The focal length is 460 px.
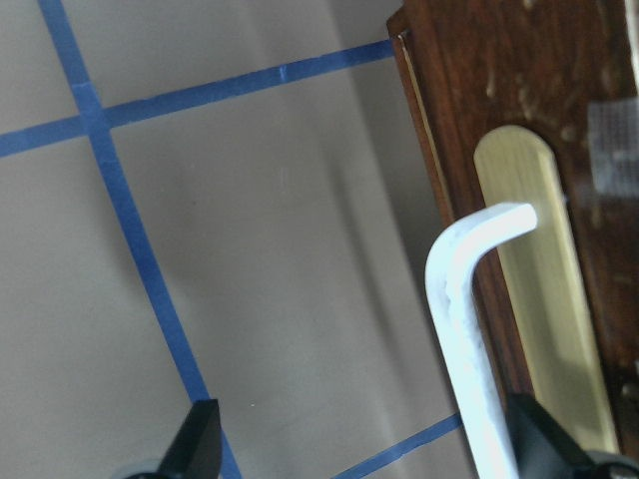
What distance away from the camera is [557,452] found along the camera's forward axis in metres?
0.11

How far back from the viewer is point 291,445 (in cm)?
27.3

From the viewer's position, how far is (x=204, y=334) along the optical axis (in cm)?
25.2

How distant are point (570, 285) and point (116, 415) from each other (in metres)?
0.22

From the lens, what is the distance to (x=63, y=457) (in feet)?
0.77

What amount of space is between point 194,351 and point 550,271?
0.595 ft

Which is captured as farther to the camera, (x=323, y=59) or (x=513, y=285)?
(x=323, y=59)

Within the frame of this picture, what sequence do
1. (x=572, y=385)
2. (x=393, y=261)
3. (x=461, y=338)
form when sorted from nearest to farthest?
(x=461, y=338), (x=572, y=385), (x=393, y=261)

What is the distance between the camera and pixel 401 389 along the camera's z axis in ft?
0.96

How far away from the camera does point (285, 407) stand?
269mm

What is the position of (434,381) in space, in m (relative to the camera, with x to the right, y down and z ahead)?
(0.073, 0.091, 0.299)

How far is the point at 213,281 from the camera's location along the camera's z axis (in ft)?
0.82

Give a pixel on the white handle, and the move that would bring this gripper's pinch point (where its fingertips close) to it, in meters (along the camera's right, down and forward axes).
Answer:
[459,320], offset (0.030, -0.033, -0.019)

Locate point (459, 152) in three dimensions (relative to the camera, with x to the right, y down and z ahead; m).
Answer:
(0.056, -0.037, 0.190)

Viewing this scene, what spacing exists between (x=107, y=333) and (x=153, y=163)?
91 millimetres

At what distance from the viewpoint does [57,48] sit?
221mm

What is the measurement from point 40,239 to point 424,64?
197mm

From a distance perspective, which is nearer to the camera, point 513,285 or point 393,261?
point 513,285
